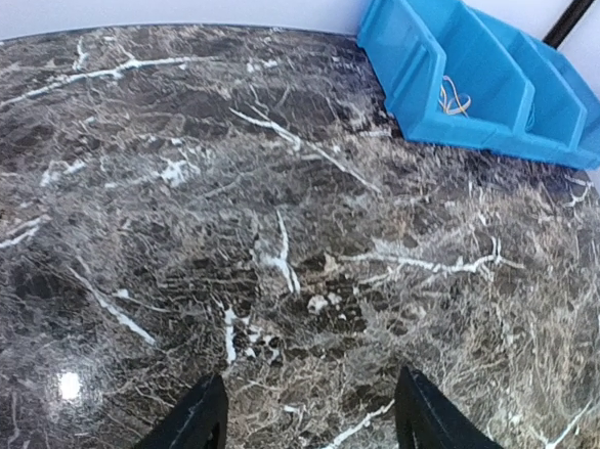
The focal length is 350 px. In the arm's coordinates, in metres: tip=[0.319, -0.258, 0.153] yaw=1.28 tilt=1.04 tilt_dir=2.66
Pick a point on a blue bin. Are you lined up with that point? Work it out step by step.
Blue bin: pixel (420, 35)
Spot straight below the gripper: (245, 401)
Gap right in the image: about 0.133 m
Gap up in the image: about 0.317 m
Image right, in the arm's axes = (cos(yaw), sin(yaw)) = (cos(1.28), sin(1.28)) = (0.287, 0.958)
Image up, in the arm's axes = (-sin(yaw), cos(yaw)) = (-0.958, 0.287)
Move = gap right * image right + gap up * image up = 0.133 * (0.287, 0.958) + 0.317 * (-0.958, 0.287) = (-0.266, 0.218) m
Target = tip + move = (0.319, -0.258) + (-0.266, 0.218) = (0.053, -0.040) m
Distance to move = sqrt((-0.266)^2 + 0.218^2) = 0.344 m
Lined up (within 0.02 m)? 0.344 >= 0.02, so no
